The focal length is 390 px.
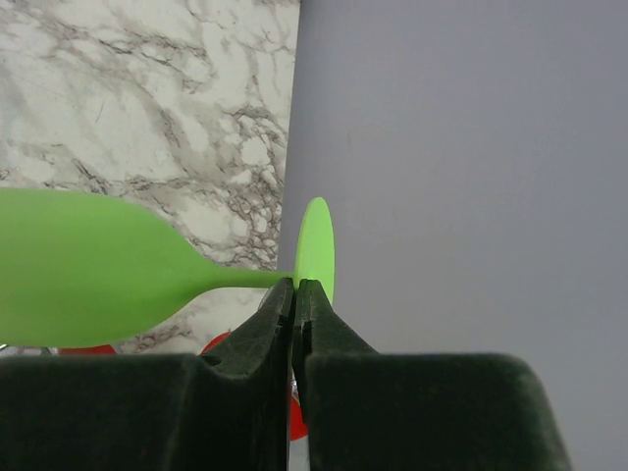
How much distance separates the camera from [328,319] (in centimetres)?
10.0

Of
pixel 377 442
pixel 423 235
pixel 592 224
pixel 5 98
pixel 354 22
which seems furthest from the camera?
pixel 354 22

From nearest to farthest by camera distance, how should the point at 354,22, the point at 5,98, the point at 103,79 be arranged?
the point at 5,98 → the point at 103,79 → the point at 354,22

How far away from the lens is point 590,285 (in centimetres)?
41.8

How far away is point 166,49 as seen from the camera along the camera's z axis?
0.39 m

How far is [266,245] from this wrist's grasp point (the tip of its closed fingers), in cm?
39.5

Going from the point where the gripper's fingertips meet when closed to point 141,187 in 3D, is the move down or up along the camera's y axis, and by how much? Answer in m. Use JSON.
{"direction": "up", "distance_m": 0.066}

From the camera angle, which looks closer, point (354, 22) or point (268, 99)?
point (268, 99)

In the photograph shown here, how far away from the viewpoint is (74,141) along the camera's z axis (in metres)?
0.31

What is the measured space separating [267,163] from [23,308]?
1.309ft

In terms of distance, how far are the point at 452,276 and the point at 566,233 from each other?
0.448 feet

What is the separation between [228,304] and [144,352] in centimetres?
12.1

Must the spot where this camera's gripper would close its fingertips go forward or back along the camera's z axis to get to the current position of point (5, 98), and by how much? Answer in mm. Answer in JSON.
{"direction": "forward", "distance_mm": 124}

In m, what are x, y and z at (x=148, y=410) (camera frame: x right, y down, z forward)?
(-0.014, 0.014, 0.031)

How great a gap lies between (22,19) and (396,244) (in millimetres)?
449

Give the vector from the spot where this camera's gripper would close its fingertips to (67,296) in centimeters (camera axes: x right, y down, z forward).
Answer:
(-9.9, 0.7, 1.3)

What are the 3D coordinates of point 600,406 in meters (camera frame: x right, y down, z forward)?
(0.297, 0.177, 0.399)

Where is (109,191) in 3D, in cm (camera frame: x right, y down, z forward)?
(-18.4, -4.1, 34.1)

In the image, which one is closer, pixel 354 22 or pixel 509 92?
pixel 509 92

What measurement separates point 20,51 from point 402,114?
434 mm

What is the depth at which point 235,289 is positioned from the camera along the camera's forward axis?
0.49 metres

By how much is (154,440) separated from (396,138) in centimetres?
55.6

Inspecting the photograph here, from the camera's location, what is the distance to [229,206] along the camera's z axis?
474mm

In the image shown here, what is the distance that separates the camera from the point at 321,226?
18.3 centimetres

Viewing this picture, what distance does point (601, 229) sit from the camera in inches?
16.48

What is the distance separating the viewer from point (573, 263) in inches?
16.87
